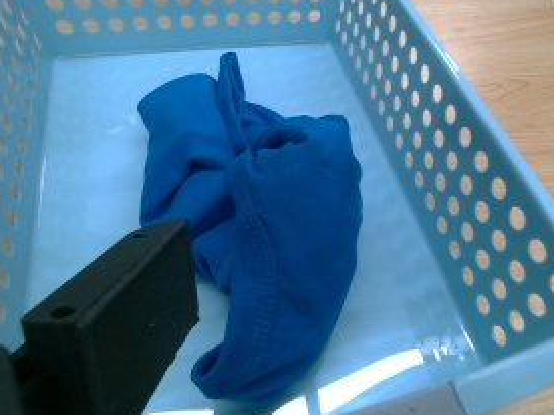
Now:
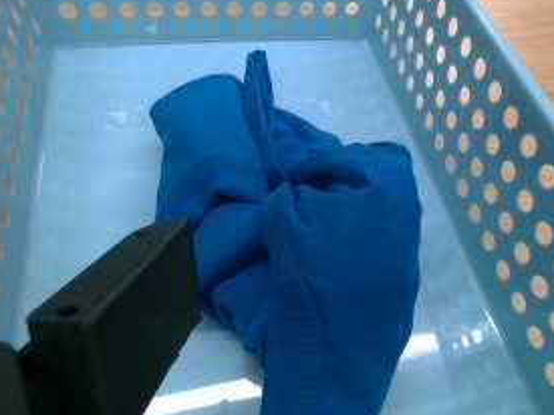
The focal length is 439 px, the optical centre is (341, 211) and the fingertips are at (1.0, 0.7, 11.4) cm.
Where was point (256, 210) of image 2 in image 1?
[224, 173]
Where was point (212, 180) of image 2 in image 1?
[188, 151]
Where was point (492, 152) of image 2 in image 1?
[427, 124]
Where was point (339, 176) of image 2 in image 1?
[287, 137]
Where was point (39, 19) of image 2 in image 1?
[40, 35]
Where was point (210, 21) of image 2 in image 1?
[189, 32]
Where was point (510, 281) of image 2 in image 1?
[447, 232]
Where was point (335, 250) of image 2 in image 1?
[282, 191]
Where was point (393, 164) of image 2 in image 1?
[332, 127]
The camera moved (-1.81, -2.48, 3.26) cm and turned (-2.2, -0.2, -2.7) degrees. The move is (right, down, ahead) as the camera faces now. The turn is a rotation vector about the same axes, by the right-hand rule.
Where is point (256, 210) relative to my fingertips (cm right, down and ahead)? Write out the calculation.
Same point in image 1: (224, 173)
Lens distortion: small
Without the rotation = (224, 173) rotated by (2.2, 0.2, 2.7) degrees = (227, 151)
Parallax in y = 151 - 210 = -59 px
Pixels from centre = 151 - 211 = -60 px
Depth = (focal length × move down - pixels from centre × move ahead) / parallax = (439 × (-2.48) - (-60) × 3.26) / (-59) = (-1088.72 - (-195.6)) / (-59) = -893.12 / (-59) = 15.1 cm
Right of the camera = (x - centre x) × depth / focal length = (256 - 341) × 15.1 / 439 = -2.9 cm
Down from the camera = (y - centre y) × depth / focal length = (210 - 211) × 15.1 / 439 = 0.0 cm
Offset = (right, down, depth) - fingertips = (-2.9, 0.0, 15.1) - (1.0, 0.7, 11.4) = (-3.9, -0.7, 3.7) cm
Between the fingers? no
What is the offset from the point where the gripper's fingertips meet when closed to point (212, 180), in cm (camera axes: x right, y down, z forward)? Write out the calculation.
Same point in image 1: (188, 151)
Lens distortion: small
Without the rotation = (188, 151) rotated by (2.2, 0.2, 2.7) degrees = (192, 127)
Parallax in y = 127 - 180 = -53 px
Pixels from centre = 127 - 211 = -84 px
Depth = (focal length × move down - pixels from centre × move ahead) / parallax = (439 × (-2.48) - (-84) × 3.26) / (-53) = (-1088.72 - (-273.84)) / (-53) = -814.88 / (-53) = 15.4 cm
Right of the camera = (x - centre x) × depth / focal length = (212 - 341) × 15.4 / 439 = -4.5 cm
Down from the camera = (y - centre y) × depth / focal length = (180 - 211) × 15.4 / 439 = -1.1 cm
Offset = (right, down, depth) - fingertips = (-4.5, -1.1, 15.4) - (1.0, 0.7, 11.4) = (-5.5, -1.8, 4.0) cm
Between the fingers? no
